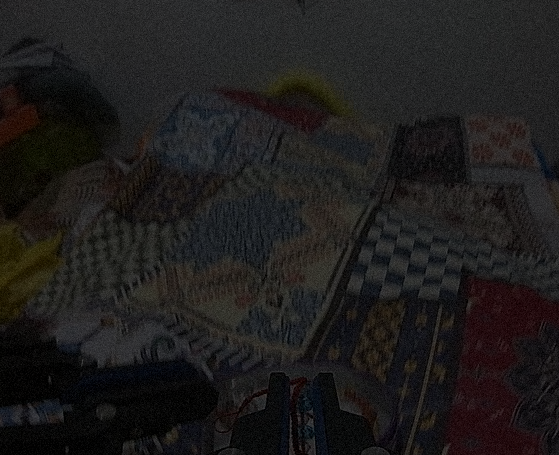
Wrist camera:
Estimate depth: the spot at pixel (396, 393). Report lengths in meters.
0.184 metres

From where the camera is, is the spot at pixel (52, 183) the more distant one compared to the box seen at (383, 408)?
yes

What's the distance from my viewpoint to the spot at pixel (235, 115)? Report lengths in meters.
0.613 metres

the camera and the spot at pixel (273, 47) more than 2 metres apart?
no

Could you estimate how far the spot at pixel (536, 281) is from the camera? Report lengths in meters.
0.256 metres

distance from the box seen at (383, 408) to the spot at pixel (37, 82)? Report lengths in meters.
1.747 metres

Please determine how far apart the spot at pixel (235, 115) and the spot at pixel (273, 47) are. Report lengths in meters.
0.821 metres

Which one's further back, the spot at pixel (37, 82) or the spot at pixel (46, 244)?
the spot at pixel (37, 82)

